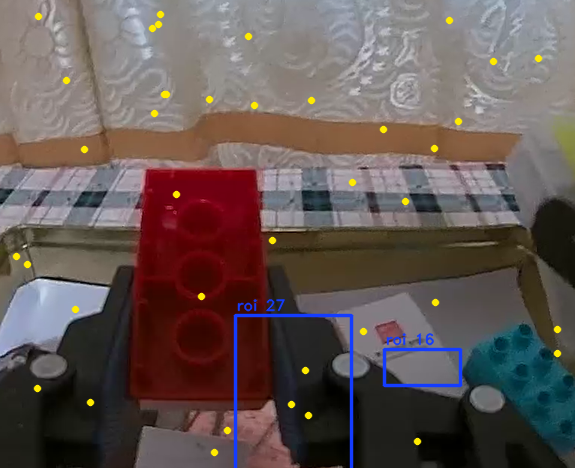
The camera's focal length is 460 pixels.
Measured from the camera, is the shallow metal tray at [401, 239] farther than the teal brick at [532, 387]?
yes
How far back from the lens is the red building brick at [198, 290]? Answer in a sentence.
In this image, the depth of the red building brick at [198, 290] is roughly 10.9 cm.
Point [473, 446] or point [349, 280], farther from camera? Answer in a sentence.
Comparing point [473, 446] with point [349, 280], the object at greater depth is point [349, 280].
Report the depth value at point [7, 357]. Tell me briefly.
From the lens, point [7, 357] is about 16.5 cm away.
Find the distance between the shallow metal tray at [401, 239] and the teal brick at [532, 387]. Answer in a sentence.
The segment joining the shallow metal tray at [401, 239] and the teal brick at [532, 387] has a length of 10.5 cm.
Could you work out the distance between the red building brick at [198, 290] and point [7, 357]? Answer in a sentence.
The estimated distance from point [7, 357] to the red building brick at [198, 290] is 11.8 cm.
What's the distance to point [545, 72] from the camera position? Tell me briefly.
Point [545, 72] lies at roughly 33.9 cm from the camera.
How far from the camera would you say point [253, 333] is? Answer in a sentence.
The distance between the camera and point [253, 333] comes out to 10.5 cm.
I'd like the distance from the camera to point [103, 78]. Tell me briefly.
Point [103, 78] sits 31.2 cm from the camera.
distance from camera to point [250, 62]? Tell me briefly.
Point [250, 62] appears at a camera distance of 34.2 cm.
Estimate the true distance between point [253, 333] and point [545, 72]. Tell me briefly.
The distance of point [253, 333] from point [545, 72] is about 36.7 cm.
